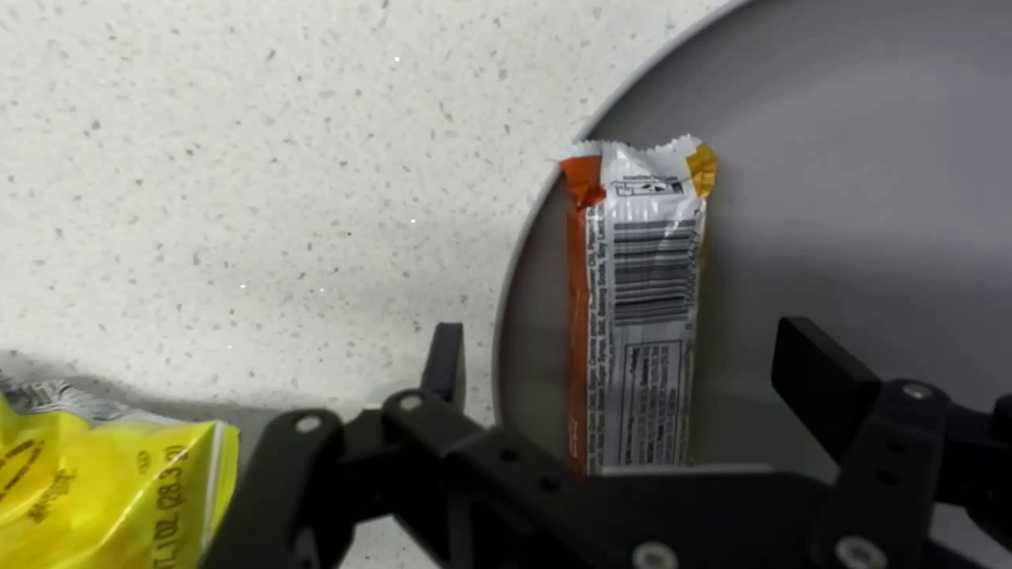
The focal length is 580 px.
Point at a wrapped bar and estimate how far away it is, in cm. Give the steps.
Pixel: (644, 316)
Opposite edges: (567, 306), (697, 303)
Apparent span = √((697 − 567)² + (306 − 303)²) = 130 px
Actual span ≈ 4.0 cm
Distance = focal length × actual span / apparent span = 580 × 4.0 / 130 = 17.8 cm
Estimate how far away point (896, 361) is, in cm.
20.4
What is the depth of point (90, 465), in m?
0.17
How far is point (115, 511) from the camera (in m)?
0.16
